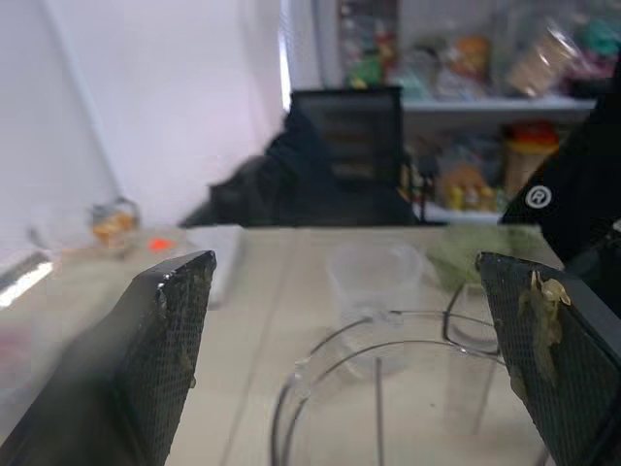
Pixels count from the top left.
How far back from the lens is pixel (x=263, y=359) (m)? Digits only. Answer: 0.411
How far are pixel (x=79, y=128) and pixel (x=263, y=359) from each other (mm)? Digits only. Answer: 722
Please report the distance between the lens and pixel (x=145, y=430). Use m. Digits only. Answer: 0.064
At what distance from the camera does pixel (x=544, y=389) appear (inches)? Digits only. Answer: 2.9
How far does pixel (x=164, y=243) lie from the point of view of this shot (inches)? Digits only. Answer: 25.0
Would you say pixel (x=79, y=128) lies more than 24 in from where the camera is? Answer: yes
